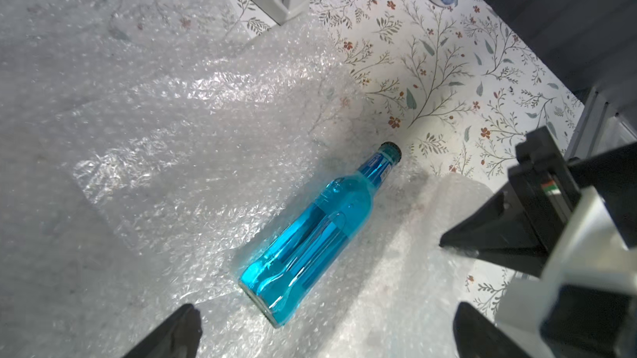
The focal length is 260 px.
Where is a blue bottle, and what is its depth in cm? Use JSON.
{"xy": [279, 280], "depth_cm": 21.2}
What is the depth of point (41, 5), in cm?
27.1
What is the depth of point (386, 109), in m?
0.37
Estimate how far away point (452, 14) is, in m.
0.47
